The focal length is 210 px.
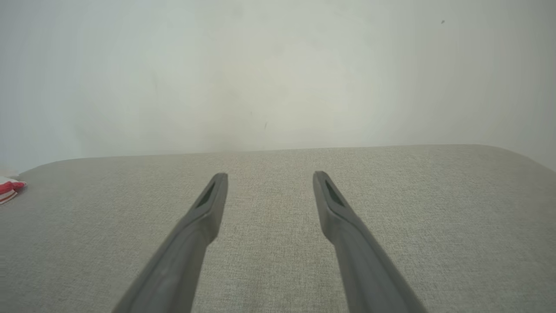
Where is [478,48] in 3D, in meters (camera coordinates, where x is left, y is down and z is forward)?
(-0.407, -0.257, 0.416)

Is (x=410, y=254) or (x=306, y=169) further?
(x=306, y=169)

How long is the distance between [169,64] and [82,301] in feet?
1.693

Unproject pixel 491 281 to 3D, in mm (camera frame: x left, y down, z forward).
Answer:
(-165, 84, 157)

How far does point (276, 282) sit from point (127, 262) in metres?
0.146

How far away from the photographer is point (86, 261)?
8.05 inches

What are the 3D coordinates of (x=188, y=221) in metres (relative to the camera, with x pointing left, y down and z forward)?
(0.035, 0.018, 0.081)

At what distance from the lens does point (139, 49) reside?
504mm

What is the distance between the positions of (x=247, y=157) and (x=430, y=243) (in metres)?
0.288

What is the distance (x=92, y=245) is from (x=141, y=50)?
1.604ft

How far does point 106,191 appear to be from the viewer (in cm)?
31.3

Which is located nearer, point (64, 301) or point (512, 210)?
point (64, 301)

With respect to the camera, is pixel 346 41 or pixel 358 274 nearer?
pixel 358 274

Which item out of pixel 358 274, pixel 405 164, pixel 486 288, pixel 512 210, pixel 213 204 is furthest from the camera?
pixel 405 164

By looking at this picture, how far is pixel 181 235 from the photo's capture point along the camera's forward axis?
74mm

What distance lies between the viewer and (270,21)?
446mm

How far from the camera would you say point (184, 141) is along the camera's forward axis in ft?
1.987

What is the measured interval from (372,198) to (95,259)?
30.3 cm

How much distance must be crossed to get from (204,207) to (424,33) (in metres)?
0.552

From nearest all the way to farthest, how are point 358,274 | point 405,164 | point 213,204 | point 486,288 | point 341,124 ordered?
point 358,274 < point 213,204 < point 486,288 < point 405,164 < point 341,124

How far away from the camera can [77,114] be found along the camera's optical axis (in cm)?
60.7

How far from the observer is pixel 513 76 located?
427 millimetres

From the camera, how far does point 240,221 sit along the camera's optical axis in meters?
0.233
